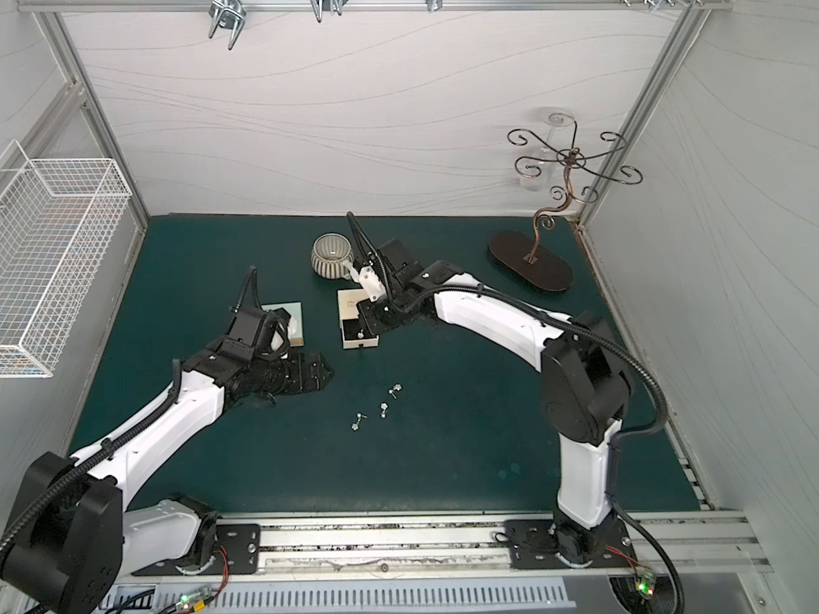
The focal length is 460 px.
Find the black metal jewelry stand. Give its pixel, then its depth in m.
(545, 271), 1.126 m
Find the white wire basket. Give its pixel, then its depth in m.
(7, 286), 0.698 m
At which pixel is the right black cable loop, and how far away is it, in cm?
(627, 515), 67.3 cm
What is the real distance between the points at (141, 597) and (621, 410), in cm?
75.6
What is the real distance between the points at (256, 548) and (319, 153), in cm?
85.0
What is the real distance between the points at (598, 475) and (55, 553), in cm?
60.5
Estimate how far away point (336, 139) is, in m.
1.16
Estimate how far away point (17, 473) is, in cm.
77.5
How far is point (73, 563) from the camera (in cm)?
40.1
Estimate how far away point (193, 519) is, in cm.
62.9
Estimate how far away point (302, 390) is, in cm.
73.7
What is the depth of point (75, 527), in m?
0.41
